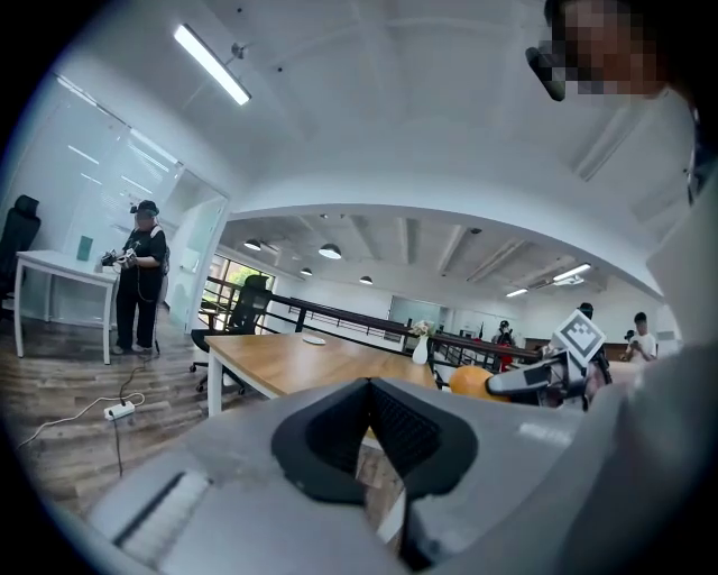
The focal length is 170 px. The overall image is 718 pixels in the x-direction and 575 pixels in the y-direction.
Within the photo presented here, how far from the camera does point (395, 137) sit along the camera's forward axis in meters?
1.814

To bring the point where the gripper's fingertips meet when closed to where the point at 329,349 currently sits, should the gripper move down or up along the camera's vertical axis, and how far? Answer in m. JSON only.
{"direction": "down", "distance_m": 0.312}

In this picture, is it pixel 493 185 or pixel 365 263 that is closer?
pixel 493 185

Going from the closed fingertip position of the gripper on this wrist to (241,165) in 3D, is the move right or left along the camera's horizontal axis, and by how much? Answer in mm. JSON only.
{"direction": "left", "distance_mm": 2186}

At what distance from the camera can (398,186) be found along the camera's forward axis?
64.55 inches

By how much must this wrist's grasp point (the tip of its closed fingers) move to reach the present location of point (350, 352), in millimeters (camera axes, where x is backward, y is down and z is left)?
(-971, 349, 84)

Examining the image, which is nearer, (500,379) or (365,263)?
(500,379)

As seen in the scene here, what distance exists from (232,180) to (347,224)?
3303mm

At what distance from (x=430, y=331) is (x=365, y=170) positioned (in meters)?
1.964

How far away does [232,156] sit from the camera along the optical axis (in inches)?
80.23

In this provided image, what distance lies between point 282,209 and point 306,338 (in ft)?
6.440

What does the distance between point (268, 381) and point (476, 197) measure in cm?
211.9

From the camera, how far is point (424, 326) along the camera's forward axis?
110.0cm

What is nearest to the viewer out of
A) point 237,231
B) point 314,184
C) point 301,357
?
point 301,357

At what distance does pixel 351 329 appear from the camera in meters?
7.128

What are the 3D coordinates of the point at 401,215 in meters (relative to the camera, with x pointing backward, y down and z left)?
(-1.717, -0.825, -0.422)

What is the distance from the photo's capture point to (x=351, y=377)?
2.203ft

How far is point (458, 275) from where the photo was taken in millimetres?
5963

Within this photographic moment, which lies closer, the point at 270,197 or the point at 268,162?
the point at 270,197

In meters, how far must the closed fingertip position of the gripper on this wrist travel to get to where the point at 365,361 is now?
0.915

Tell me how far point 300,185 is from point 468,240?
4295 millimetres

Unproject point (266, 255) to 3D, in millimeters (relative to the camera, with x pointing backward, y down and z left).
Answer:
(-6029, -1398, 3727)

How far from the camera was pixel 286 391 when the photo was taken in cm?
44.1

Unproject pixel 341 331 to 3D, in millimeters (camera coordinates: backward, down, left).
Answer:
(-7197, 1763, 885)

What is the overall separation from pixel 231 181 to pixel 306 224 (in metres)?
3.056

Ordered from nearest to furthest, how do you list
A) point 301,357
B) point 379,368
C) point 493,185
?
point 301,357 < point 379,368 < point 493,185

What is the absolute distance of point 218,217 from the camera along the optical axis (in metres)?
2.266
